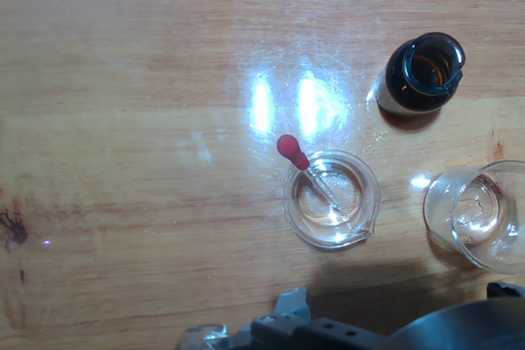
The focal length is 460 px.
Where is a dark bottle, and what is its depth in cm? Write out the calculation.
Location: (420, 78)
Edges: (390, 59), (453, 92)
Span in the image = √((453 - 390)² + (92 - 59)²) = 71 px
Physical span ≈ 5.2 cm
Depth = focal length × physical span / span in the image = 460 × 5.2 / 71 = 33.7 cm
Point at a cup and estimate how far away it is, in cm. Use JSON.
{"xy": [495, 205], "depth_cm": 42.1}
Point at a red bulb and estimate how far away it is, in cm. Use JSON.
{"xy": [289, 150], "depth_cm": 30.3}
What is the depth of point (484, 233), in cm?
42.1
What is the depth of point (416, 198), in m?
0.423
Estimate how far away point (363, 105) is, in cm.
42.2
